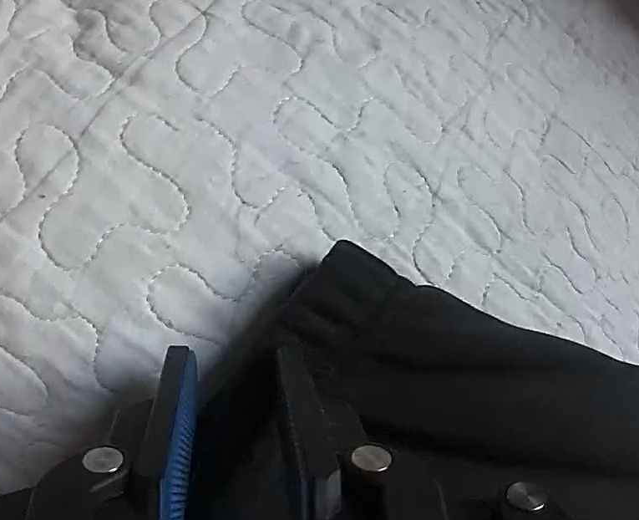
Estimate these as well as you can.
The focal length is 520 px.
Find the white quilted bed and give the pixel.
(173, 56)
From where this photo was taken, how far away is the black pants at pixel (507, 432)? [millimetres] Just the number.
161
